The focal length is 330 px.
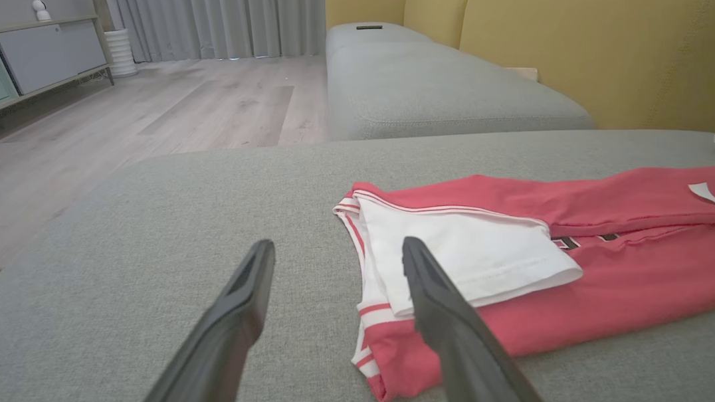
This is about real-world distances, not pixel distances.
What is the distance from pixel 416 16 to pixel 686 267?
242.6cm

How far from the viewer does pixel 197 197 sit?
1.129 feet

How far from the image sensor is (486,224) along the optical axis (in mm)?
258

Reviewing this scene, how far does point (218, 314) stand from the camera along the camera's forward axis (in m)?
0.072

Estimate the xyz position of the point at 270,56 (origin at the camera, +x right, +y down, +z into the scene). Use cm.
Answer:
(-96.1, -158.8, 357.5)

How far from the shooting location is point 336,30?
2.311 meters

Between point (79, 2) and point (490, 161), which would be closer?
point (490, 161)

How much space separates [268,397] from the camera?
0.174m

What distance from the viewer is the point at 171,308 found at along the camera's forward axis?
0.219m

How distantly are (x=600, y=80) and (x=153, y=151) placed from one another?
1.583 metres

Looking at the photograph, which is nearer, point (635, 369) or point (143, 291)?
point (635, 369)

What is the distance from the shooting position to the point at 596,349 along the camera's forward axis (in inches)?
7.98

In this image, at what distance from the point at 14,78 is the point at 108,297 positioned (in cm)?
230.6

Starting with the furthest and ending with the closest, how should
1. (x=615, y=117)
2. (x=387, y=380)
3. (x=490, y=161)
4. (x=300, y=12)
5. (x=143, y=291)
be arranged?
(x=300, y=12)
(x=615, y=117)
(x=490, y=161)
(x=143, y=291)
(x=387, y=380)

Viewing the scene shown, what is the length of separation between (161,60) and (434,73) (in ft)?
12.119

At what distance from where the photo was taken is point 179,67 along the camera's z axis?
3.145 m

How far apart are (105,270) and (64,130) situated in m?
1.986

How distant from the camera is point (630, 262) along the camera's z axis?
24.6 centimetres

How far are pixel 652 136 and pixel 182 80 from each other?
2975mm

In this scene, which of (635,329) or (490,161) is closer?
(635,329)

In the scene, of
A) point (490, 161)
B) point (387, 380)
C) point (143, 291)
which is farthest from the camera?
point (490, 161)

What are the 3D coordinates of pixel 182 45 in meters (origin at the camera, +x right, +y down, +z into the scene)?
(-1.887, -1.682, 3.429)

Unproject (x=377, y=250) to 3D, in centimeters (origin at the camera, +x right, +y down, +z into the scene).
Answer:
(1.4, 3.7, 24.4)
